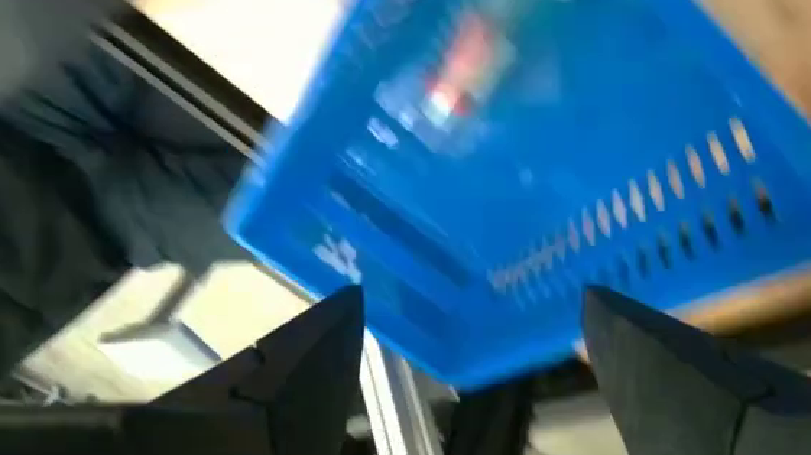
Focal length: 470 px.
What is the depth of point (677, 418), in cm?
7.2
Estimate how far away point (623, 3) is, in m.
0.130
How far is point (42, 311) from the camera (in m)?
0.594
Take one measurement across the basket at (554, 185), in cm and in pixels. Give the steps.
Actual size ~ 15.8 cm
Edge pixels: (243, 245), (747, 58)
Size in pixels = sqrt((747 - 243)**2 + (245 - 58)**2) = 538 px
